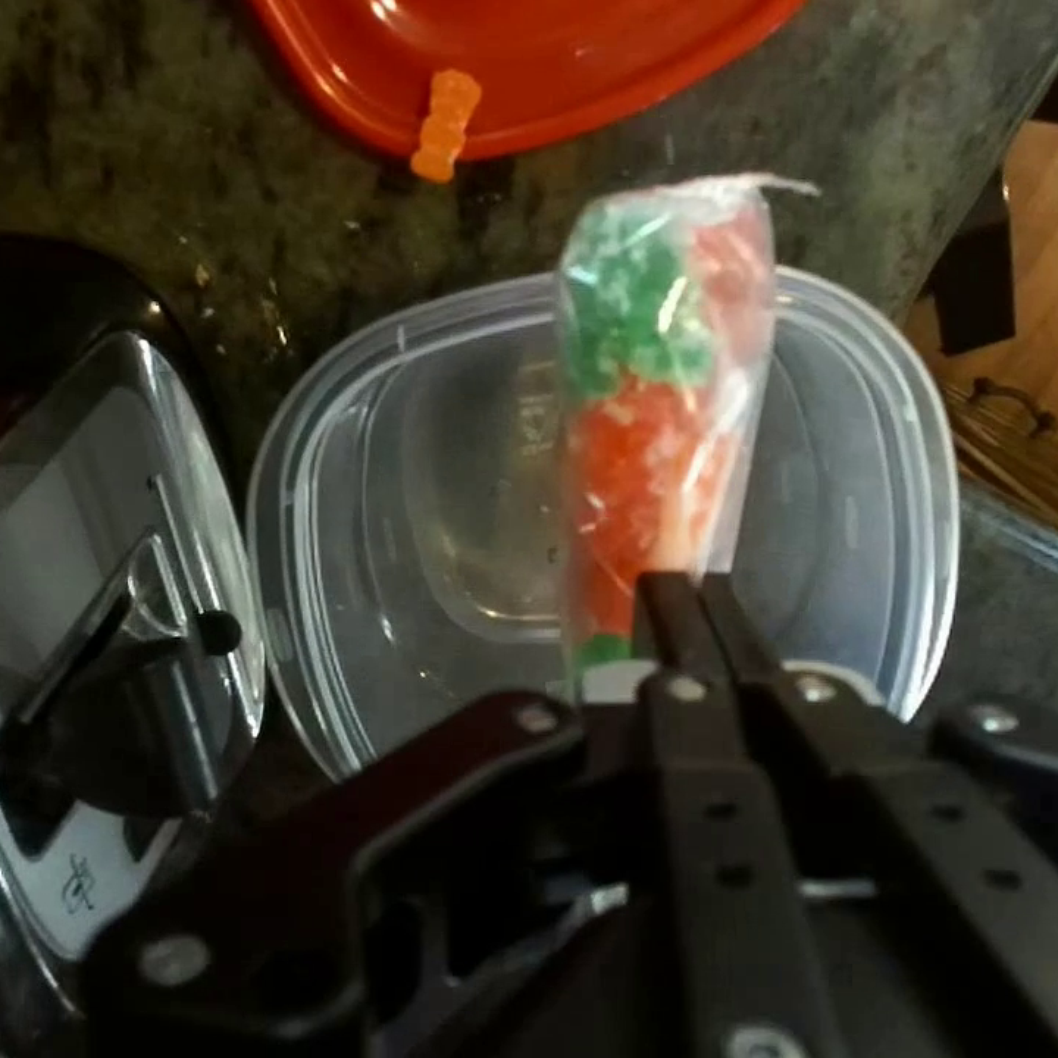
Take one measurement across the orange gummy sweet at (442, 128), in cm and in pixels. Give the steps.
Actual size ≈ 3.0 cm
Endpoints: (426, 178), (462, 71)
Size in the image = √((462 − 426)² + (178 − 71)²) = 113 px
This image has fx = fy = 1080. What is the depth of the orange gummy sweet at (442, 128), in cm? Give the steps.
Distance = focal length × actual size ÷ size in the image = 1080 × 3.0 ÷ 113 = 28.7 cm
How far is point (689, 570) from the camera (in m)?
0.173
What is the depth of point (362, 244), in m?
0.312
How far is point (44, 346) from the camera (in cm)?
24.0
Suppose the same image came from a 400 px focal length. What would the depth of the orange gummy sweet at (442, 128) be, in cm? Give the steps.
Distance = focal length × actual size ÷ size in the image = 400 × 3.0 ÷ 113 = 10.6 cm
